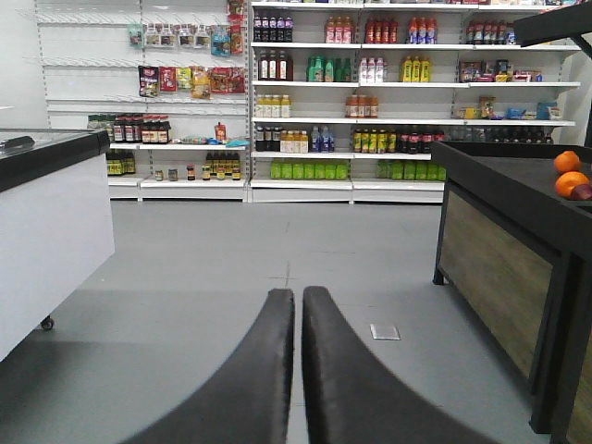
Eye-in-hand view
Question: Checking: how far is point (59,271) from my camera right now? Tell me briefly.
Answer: The depth at point (59,271) is 4.9 feet.

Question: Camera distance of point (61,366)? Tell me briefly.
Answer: By my estimate, point (61,366) is 5.6 feet from the camera.

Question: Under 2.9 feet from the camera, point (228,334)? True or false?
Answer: false

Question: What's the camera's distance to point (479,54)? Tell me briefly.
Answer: In camera coordinates, point (479,54) has a depth of 12.7 feet.

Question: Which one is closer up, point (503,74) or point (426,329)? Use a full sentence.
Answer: Of the two, point (503,74) and point (426,329), the one nearest the camera is point (426,329).

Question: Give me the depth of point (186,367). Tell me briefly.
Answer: The camera's distance to point (186,367) comes out to 5.5 feet.

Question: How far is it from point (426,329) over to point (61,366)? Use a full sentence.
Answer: A straight line from point (426,329) to point (61,366) would be 4.8 feet long.

